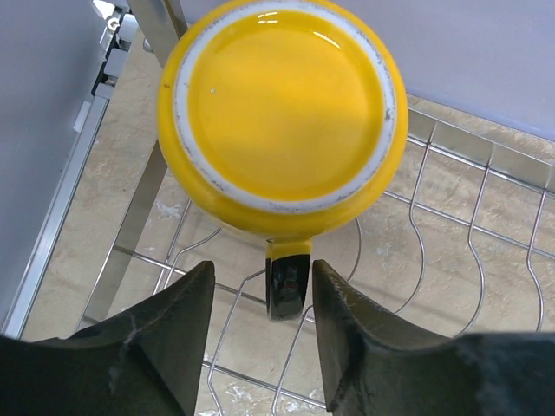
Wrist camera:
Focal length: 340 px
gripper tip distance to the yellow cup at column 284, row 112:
7.0 centimeters
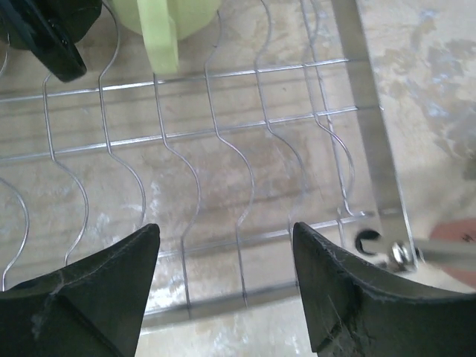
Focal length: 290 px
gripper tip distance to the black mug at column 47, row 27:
14.8 centimeters
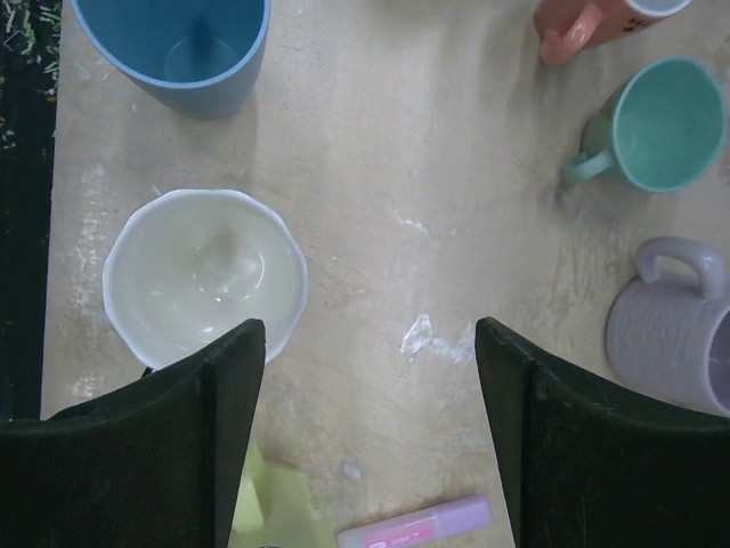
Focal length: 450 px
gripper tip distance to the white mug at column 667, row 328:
27.2 centimeters
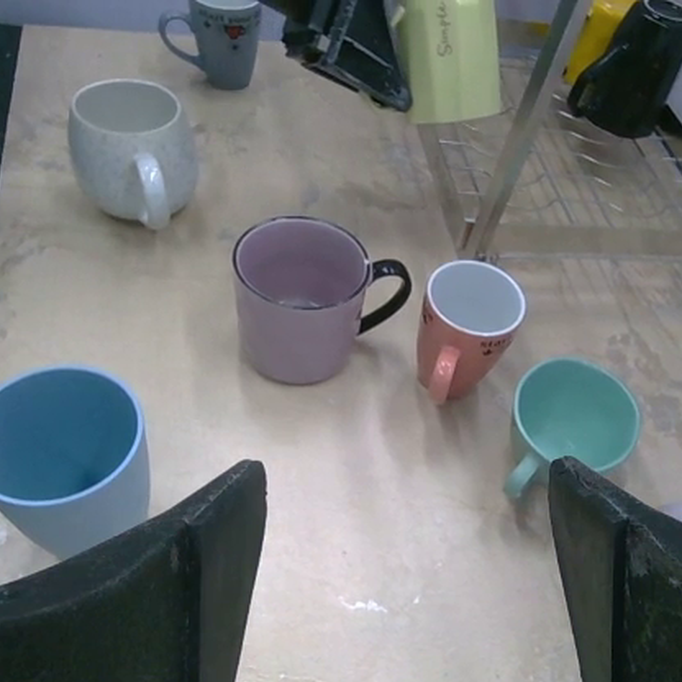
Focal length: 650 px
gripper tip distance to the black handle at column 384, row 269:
31.6 centimeters
